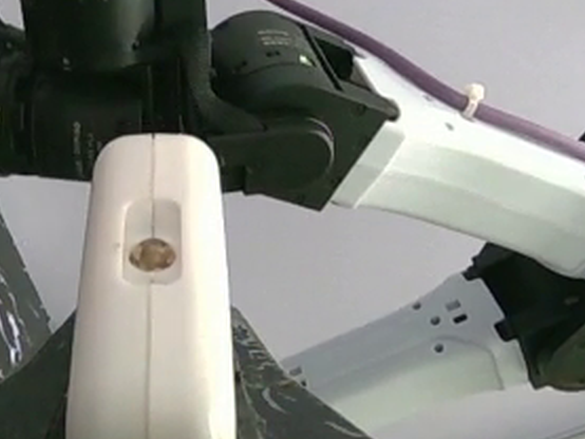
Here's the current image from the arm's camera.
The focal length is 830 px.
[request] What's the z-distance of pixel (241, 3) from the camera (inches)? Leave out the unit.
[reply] 31.4
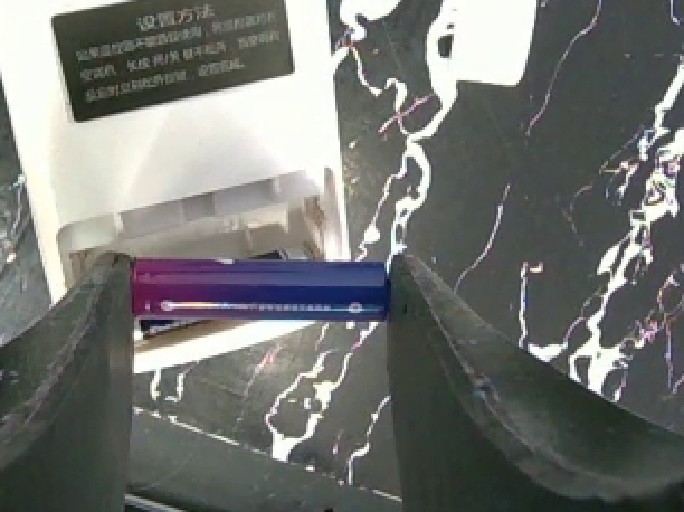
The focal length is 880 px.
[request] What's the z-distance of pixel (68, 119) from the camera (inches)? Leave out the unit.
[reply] 5.2
